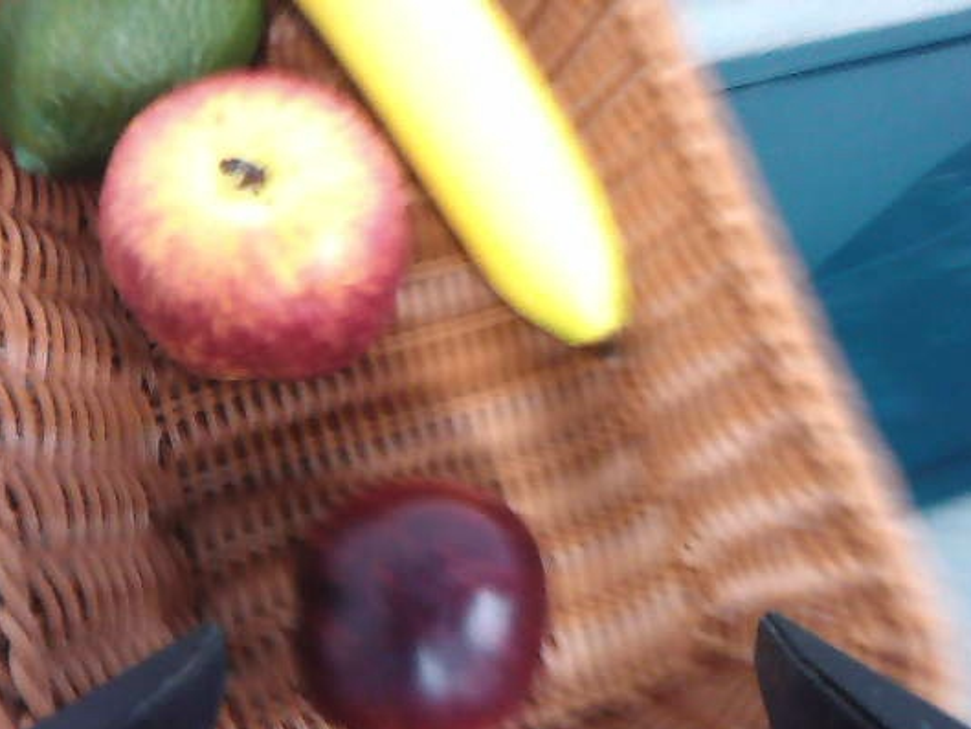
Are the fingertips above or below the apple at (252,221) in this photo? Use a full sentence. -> In the photo, the fingertips are below the apple at (252,221).
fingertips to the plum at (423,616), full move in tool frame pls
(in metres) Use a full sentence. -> Using the gripper's own axes, the move from the fingertips to the plum at (423,616) is 0.016 m left, 0.022 m down and 0.042 m forward.
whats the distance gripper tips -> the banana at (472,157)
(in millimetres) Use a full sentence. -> Distance from the claw tips to the banana at (472,157) is estimated at 138 mm.
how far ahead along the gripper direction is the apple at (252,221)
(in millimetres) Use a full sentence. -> The gripper's remaining advance to be level with the apple at (252,221) is 74 mm.
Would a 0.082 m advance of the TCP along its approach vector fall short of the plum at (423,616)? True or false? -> false
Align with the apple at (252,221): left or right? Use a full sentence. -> Horizontally, the apple at (252,221) is offset from the gripper to the left.
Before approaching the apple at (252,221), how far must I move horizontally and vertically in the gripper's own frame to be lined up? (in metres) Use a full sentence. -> The alignment correction needed for the apple at (252,221) in the gripper's own frame is 0.051 m left and 0.053 m up.
